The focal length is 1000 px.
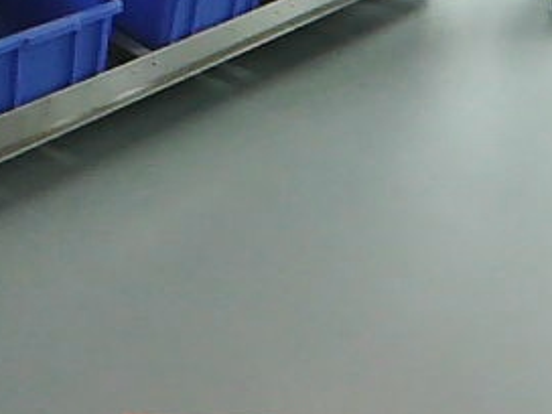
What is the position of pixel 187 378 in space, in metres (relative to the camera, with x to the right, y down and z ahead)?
(-0.139, 0.271, 1.569)

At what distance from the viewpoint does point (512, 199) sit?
210.6 cm

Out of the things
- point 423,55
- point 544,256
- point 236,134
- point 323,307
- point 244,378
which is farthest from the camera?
point 423,55

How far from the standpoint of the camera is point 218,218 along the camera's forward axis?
1971 mm

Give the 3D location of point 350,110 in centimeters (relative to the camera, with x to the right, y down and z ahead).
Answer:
(17.6, -22.9, 241.0)

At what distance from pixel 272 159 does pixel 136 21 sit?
0.409 meters

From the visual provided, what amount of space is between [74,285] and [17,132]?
308mm

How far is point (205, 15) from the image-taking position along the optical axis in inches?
84.07

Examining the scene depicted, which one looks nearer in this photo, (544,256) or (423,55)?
(544,256)

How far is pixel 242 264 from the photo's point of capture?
1844mm

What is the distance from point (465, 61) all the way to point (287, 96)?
1.781 ft

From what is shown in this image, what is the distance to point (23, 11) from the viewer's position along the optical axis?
202.9cm

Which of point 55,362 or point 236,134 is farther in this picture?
point 236,134

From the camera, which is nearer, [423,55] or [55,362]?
[55,362]

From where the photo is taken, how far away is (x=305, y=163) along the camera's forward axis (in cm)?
218.0

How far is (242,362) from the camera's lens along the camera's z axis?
5.285 feet

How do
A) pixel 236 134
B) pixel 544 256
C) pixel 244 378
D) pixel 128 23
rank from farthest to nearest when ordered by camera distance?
pixel 236 134 → pixel 128 23 → pixel 544 256 → pixel 244 378

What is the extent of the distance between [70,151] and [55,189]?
16.3cm

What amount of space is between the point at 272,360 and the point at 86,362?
0.301 m

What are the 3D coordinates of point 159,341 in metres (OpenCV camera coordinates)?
(-0.192, 0.223, 1.640)

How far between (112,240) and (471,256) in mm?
681

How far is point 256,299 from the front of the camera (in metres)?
1.753

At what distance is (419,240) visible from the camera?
1949 mm
